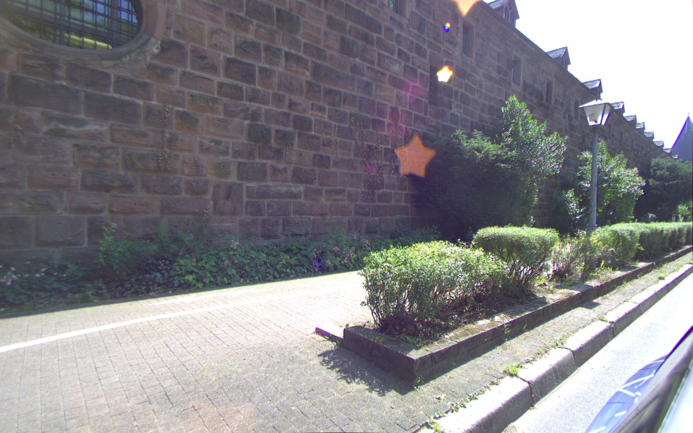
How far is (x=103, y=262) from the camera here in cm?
512

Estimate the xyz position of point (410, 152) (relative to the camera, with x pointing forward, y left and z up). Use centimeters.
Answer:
(1115, -213, 180)

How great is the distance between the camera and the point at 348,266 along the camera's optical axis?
754 cm

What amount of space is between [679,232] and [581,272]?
844cm

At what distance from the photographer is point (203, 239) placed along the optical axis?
7.05 metres

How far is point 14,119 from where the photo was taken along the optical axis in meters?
5.16

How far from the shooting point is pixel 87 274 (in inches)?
214

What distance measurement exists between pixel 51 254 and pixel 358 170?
22.0ft

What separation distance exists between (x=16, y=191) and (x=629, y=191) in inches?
1089

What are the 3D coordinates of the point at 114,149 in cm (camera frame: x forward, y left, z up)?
(601, 381, 101)

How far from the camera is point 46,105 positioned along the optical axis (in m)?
5.40

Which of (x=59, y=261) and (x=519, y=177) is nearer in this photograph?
(x=59, y=261)

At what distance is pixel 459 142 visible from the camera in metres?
10.7

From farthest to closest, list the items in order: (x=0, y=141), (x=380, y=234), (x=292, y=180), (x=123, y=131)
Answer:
(x=380, y=234), (x=292, y=180), (x=123, y=131), (x=0, y=141)

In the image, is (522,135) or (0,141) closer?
(0,141)

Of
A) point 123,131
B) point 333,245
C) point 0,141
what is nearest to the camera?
point 0,141

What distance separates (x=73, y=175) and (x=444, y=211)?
9.23 m

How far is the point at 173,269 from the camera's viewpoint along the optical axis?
5.61 metres

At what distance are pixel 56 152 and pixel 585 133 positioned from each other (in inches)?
1038

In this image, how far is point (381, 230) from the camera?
10412mm

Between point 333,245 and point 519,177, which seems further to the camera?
point 519,177

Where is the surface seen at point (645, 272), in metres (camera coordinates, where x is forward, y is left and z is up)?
(7.73, -6.55, -1.26)

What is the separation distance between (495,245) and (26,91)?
7.06 meters
